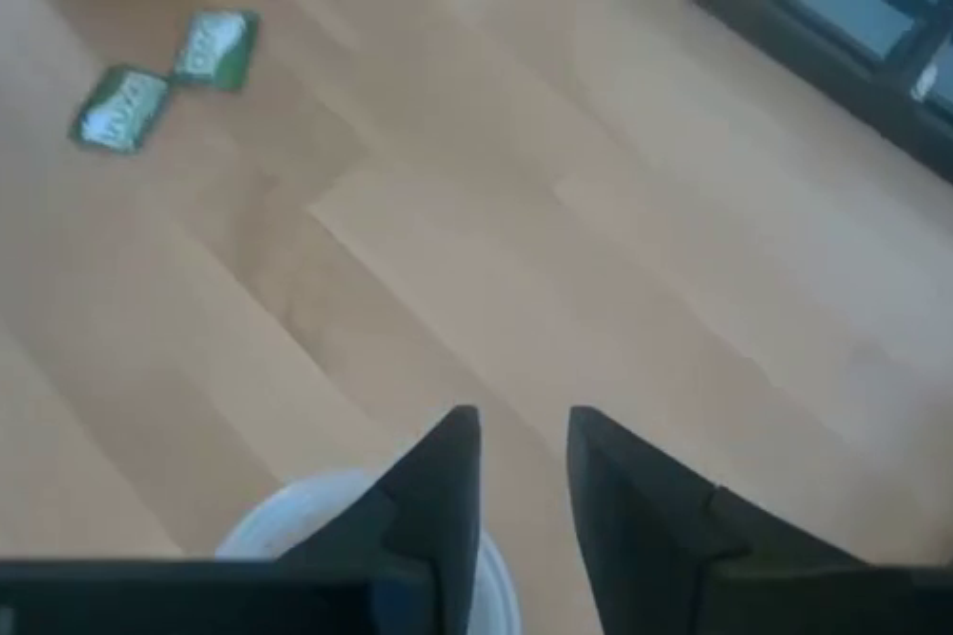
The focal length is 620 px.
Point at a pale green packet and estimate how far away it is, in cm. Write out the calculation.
Position in the image: (215, 54)
Edge pixels: (187, 38), (250, 55)
Span in pixels = √((250 - 187)² + (55 - 38)²) = 65 px
True span ≈ 3.6 cm
Depth = focal length × true span / span in pixels = 620 × 3.6 / 65 = 34.3 cm
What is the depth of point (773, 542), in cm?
6.1
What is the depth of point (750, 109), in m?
0.322
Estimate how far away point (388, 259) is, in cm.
29.4
